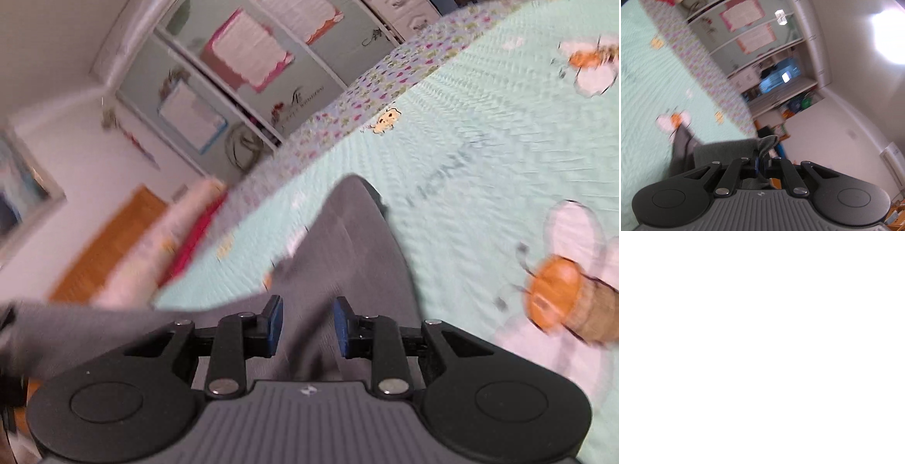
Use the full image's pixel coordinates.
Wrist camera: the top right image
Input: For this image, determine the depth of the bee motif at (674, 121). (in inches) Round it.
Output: 16 inches.
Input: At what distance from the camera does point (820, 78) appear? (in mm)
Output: 2761 millimetres.
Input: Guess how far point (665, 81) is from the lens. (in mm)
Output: 428 millimetres.
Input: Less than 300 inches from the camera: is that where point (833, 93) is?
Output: Yes.
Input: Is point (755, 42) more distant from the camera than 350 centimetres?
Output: No.
